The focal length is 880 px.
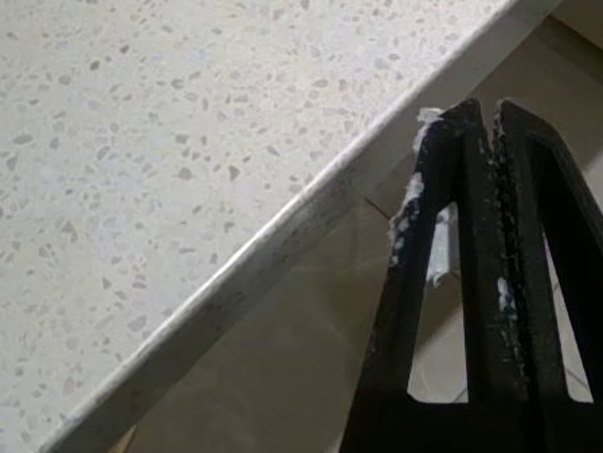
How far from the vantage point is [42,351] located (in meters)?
0.267

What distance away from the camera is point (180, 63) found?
0.298 meters

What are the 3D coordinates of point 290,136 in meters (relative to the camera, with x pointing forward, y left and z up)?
(0.283, 0.003, 0.030)

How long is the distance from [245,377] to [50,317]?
0.864m

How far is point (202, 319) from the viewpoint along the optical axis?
27.1cm

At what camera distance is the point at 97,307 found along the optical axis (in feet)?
0.885

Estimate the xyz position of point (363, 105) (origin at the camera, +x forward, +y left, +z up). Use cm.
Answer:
(28.4, -2.1, 4.0)

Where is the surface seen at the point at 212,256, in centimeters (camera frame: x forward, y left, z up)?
(27.1, 2.6, -0.8)

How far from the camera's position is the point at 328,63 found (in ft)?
0.955

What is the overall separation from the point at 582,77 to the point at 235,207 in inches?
41.11

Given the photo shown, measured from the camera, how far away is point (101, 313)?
0.269 metres

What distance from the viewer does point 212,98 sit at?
0.291m

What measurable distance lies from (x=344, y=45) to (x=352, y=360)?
849 mm

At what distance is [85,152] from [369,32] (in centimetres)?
10.2

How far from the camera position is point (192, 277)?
0.269 meters

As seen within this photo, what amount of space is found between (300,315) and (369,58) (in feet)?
2.845

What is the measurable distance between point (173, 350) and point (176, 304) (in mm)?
15

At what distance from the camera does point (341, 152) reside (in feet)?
0.914
